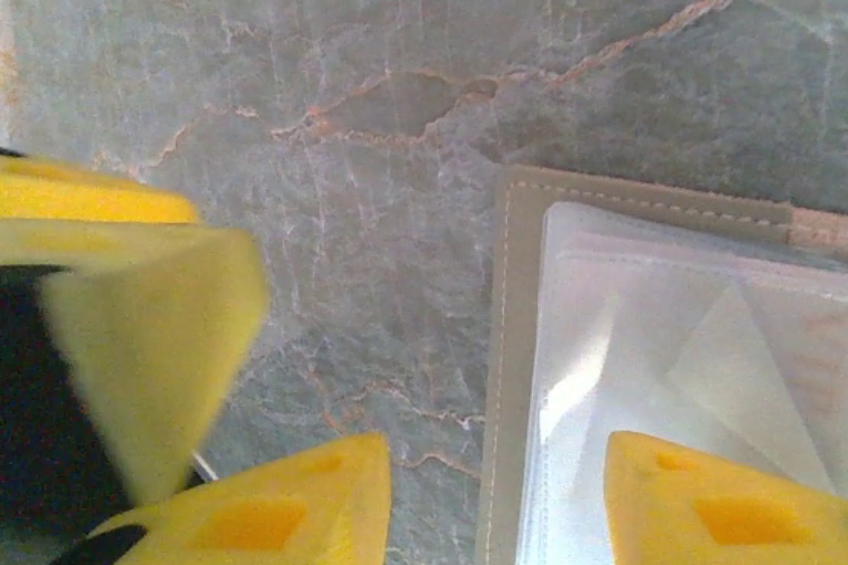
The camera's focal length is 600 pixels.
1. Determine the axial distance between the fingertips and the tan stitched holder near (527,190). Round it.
Approximately 2 in.
